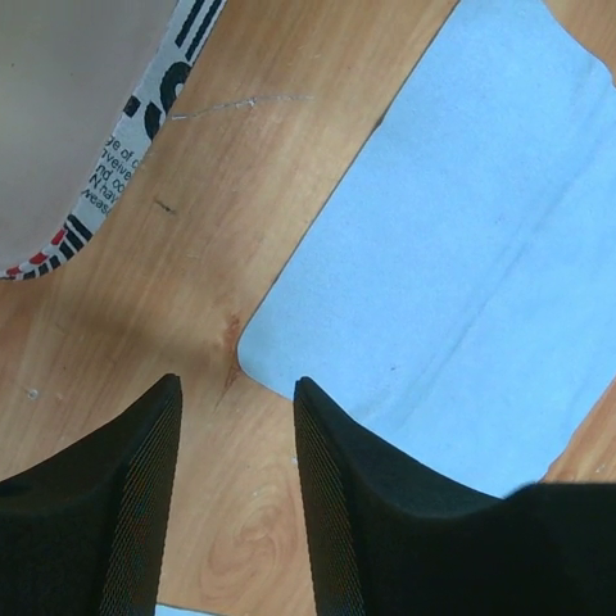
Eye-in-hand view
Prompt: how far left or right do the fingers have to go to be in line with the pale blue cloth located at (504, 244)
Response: Right 8.8 cm.

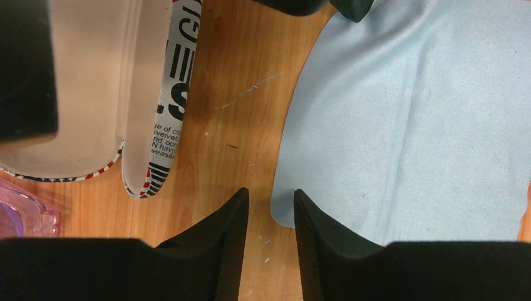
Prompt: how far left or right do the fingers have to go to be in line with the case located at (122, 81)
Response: Left 8.7 cm.

